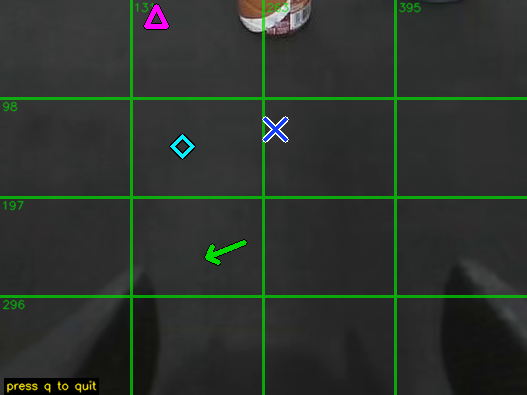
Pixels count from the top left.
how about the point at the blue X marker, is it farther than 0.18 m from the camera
yes
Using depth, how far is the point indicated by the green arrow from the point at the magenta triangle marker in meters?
Around 0.210 m.
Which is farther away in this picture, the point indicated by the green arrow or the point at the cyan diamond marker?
The point at the cyan diamond marker is further.
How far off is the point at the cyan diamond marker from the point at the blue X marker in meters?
0.058 m
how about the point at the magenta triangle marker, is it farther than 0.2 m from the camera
yes
